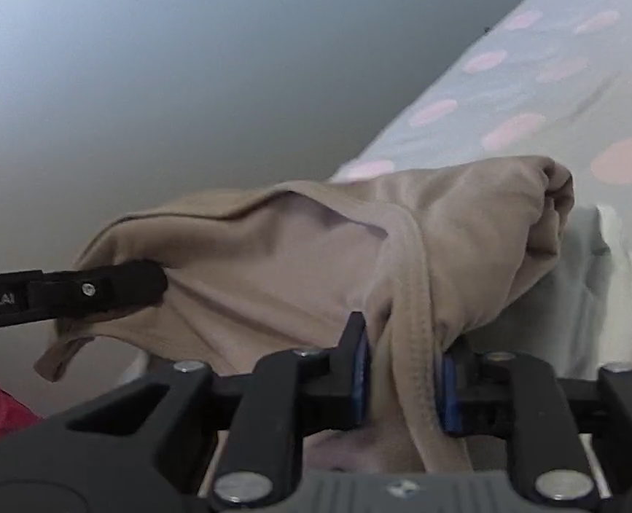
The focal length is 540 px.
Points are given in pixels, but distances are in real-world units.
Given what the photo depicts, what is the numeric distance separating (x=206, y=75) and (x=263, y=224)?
54.31 inches

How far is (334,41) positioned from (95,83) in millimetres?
750

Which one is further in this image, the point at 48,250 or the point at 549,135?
the point at 48,250

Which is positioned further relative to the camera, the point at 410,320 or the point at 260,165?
the point at 260,165

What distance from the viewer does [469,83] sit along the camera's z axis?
2.419 ft

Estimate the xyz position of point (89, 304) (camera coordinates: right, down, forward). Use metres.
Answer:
(-0.086, 0.019, 0.193)

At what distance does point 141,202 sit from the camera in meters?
1.41

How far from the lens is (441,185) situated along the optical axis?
5.35 inches

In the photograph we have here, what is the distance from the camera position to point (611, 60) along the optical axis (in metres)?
0.56

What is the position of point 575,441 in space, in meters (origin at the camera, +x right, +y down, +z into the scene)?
(0.033, 0.025, 0.063)

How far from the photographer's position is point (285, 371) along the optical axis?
9.0 centimetres

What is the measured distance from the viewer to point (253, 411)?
7.7 cm

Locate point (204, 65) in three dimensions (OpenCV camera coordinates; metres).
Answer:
(-0.318, -0.511, 1.421)

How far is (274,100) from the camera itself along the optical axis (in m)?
1.55

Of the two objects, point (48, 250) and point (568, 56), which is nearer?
point (568, 56)

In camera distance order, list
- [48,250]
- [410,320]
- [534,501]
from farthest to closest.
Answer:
[48,250], [410,320], [534,501]

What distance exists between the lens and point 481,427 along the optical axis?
0.09 meters

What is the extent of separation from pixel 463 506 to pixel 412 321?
0.194 ft

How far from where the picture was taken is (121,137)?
134.8 centimetres

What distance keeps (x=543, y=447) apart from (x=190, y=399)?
50 mm

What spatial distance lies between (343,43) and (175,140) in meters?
0.62

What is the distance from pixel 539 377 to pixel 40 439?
0.08 m

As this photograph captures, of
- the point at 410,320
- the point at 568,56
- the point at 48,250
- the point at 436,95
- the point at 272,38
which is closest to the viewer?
the point at 410,320
